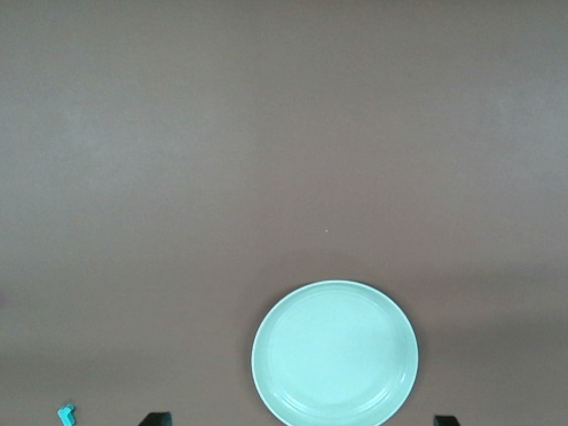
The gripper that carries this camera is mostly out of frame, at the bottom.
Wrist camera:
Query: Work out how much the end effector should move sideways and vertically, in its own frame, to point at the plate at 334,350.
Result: right: 1.3 centimetres / down: 9.1 centimetres
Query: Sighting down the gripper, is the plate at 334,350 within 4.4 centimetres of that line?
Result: no
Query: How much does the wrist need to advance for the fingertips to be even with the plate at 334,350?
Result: 37.5 centimetres
